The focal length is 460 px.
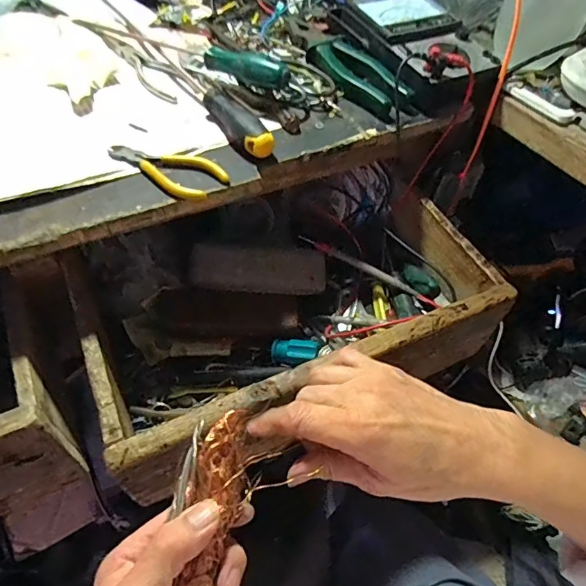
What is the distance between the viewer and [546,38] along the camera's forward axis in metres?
0.521

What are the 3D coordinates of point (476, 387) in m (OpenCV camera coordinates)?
(0.288, 0.149, 0.730)

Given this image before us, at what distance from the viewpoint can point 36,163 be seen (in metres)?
0.403

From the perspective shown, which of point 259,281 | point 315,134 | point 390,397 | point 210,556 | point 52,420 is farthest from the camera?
point 259,281

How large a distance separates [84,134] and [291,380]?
0.295 metres

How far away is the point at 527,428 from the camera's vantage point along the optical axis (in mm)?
310

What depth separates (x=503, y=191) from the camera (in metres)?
0.843

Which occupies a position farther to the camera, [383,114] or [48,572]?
[48,572]

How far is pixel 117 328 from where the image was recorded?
1.622 ft

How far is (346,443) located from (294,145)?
0.953 feet

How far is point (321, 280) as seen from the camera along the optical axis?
531 mm

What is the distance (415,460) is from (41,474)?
12.68 inches

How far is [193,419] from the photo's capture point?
0.364 m

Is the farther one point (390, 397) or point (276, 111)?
point (276, 111)

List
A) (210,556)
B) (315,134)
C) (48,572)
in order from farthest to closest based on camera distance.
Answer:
(48,572) → (315,134) → (210,556)

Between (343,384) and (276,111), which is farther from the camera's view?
(276,111)

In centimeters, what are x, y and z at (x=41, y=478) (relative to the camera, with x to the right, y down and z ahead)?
(-22.0, 16.3, 40.8)

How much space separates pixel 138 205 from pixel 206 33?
0.282 meters

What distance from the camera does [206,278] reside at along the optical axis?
0.513 m

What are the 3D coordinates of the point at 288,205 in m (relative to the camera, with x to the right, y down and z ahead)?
(-0.006, -0.114, 0.607)

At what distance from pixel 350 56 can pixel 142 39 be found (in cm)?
23.8

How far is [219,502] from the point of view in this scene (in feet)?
0.876

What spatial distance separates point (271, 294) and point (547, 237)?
0.562 meters
